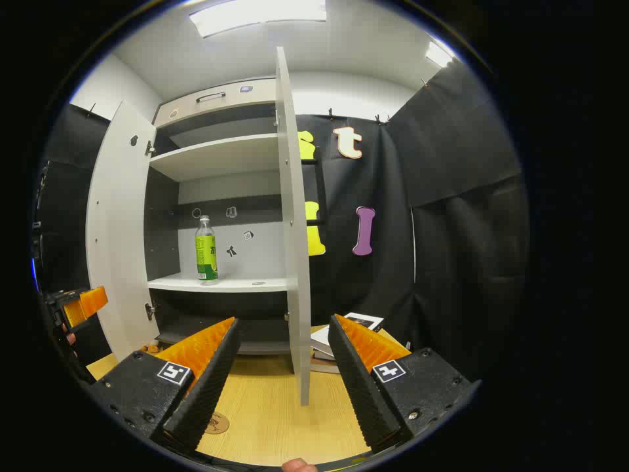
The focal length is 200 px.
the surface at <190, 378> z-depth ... 51 mm
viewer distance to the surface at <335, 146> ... 1075 mm
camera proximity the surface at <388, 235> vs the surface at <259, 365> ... The surface at <259, 365>
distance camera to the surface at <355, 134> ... 1103 mm
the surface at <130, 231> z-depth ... 359 mm
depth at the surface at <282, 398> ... 314 mm
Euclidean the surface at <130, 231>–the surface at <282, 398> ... 659 mm
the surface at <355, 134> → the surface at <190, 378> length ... 1386 mm
